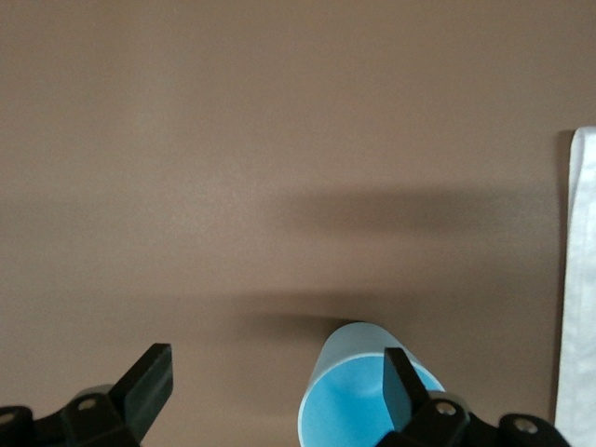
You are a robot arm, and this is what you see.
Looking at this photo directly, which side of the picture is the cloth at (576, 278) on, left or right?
Right
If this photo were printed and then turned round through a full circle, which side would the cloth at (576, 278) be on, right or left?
Right
